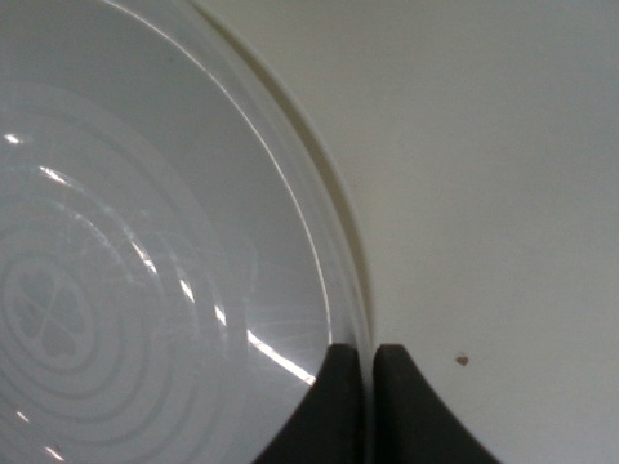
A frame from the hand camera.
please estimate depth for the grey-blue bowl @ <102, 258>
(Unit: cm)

about 14.7 cm

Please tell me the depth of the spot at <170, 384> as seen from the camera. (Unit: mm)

about 152 mm

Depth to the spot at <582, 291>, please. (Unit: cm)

about 15.5 cm

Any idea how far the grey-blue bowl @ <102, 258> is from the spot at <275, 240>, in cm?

about 4.3 cm

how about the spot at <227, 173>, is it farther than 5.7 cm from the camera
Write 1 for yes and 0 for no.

1

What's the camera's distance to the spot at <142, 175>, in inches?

about 5.6 in

